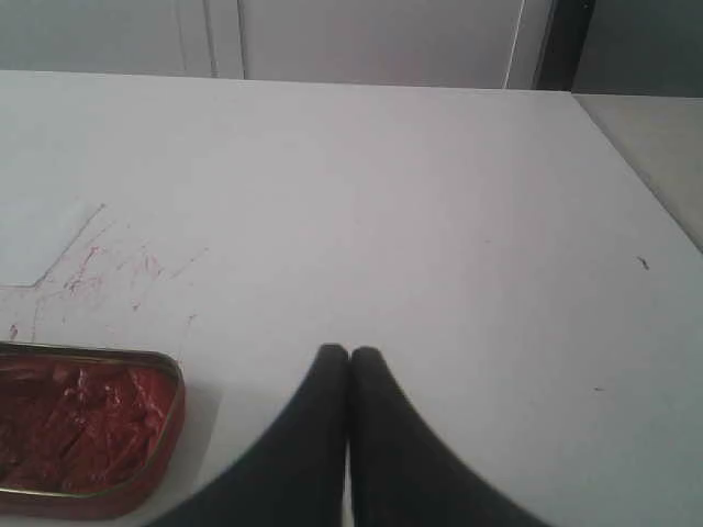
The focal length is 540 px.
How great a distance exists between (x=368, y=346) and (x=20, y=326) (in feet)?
1.00

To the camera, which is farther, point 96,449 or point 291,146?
point 291,146

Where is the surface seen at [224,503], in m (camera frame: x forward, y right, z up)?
(0.062, -0.014, -0.030)

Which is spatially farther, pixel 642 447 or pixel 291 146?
pixel 291 146

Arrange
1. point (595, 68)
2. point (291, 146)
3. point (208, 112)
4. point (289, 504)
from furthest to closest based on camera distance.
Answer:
1. point (595, 68)
2. point (208, 112)
3. point (291, 146)
4. point (289, 504)

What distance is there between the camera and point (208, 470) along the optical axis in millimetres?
258

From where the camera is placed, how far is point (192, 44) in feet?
2.58

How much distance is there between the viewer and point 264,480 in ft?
0.22

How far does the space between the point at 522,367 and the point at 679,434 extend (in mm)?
83

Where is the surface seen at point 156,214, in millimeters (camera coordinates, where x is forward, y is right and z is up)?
(429, -152, 22)

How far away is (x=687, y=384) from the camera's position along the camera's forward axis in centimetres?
31.3

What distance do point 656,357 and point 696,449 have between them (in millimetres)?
63

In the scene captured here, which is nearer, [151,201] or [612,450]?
[612,450]

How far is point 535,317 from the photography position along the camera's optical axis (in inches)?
13.87

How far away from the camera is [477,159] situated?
529 millimetres

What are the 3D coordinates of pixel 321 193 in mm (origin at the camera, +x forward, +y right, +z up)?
(469, -24, 42)

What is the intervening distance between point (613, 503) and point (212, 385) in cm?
20.6

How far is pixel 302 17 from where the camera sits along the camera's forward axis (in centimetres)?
76.7

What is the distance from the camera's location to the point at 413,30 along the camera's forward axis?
77.7 cm

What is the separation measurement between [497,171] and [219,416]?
1.133 feet

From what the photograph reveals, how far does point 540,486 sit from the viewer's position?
25.9 cm

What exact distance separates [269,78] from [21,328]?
57.7 centimetres

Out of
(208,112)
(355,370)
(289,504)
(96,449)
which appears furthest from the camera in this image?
(208,112)
